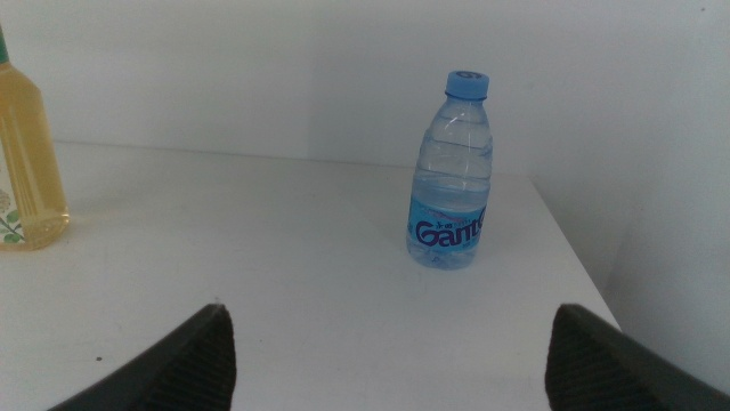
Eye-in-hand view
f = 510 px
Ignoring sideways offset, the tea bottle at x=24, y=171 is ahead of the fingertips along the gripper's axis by 279 mm.
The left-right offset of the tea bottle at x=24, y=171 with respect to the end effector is 268 mm to the left.
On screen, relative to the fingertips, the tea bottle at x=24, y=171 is higher.
